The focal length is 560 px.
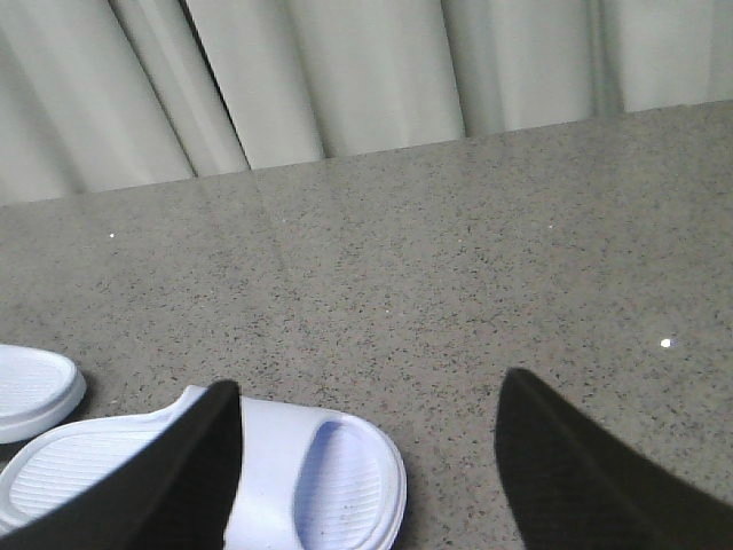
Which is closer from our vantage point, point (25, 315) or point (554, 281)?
point (554, 281)

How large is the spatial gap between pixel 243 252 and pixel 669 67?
0.458 meters

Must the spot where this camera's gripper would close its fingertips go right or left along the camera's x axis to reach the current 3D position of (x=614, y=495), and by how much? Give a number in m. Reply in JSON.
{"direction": "right", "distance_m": 0.030}

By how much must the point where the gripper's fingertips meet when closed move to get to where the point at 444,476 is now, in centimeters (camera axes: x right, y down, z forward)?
(3.8, 8.0, 17.9)

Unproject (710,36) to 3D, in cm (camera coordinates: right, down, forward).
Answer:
(32.3, -21.6, 53.7)

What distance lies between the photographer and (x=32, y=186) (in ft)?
2.453

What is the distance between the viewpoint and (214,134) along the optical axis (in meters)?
0.669

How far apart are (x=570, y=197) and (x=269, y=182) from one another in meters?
0.333

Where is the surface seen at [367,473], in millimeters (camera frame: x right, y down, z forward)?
(-2, 107, 285)

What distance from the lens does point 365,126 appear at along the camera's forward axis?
25.89 inches

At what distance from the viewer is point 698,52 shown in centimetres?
54.7

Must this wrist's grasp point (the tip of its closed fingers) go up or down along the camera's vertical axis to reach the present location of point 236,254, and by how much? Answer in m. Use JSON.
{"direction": "up", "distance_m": 0.039}

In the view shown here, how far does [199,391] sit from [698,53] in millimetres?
548

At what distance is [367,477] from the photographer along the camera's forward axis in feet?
0.930

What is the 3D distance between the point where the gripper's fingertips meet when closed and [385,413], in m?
0.229

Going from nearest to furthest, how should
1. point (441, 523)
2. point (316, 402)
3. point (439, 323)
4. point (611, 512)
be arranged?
point (611, 512) < point (441, 523) < point (316, 402) < point (439, 323)

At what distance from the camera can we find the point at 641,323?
0.352 metres

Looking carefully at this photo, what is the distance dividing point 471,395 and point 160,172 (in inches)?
20.98

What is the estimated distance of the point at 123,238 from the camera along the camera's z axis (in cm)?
60.9

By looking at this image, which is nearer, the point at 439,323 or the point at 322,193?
the point at 439,323

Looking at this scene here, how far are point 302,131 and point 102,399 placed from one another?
371mm

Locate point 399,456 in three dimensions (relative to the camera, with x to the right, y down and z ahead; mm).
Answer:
(14, 98, 284)

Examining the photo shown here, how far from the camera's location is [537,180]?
519 mm

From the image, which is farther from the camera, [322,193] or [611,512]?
[322,193]

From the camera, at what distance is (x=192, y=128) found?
0.678 meters

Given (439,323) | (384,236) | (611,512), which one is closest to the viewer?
(611,512)

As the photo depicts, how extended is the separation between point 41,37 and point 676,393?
28.29 inches
